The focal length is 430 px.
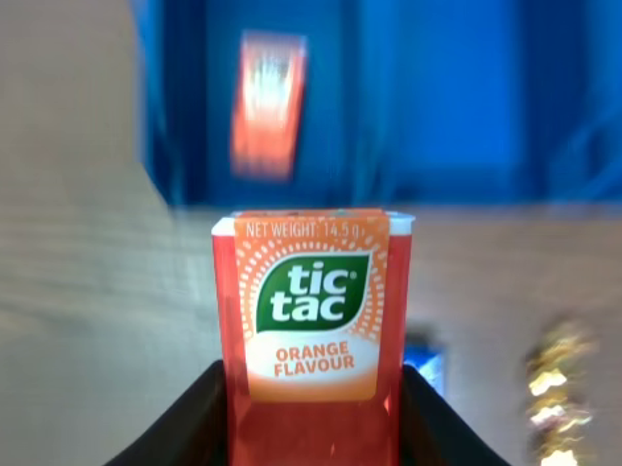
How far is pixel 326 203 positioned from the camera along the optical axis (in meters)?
0.236

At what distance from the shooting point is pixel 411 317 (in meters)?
0.239

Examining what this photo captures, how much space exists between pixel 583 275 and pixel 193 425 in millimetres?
240

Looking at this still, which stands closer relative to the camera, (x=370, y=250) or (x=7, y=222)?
(x=370, y=250)

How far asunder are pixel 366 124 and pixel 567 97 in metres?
0.113

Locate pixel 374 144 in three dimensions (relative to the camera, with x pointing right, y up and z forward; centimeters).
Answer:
(3.5, 4.9, 23.9)

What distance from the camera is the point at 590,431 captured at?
0.236m

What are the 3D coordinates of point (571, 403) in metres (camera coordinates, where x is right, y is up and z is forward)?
(0.143, -0.094, 0.235)

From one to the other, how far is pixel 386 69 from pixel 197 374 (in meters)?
0.202

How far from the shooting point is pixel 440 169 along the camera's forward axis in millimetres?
238

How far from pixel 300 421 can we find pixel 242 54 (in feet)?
0.703

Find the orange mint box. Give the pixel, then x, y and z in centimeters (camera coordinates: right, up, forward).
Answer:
(313,310), at (0.0, -1.4, 7.7)

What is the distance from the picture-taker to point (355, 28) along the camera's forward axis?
0.793 feet

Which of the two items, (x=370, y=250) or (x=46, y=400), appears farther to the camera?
(x=46, y=400)

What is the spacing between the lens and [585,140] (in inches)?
9.38

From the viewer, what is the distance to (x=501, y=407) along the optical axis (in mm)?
237

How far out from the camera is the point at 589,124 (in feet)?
0.782
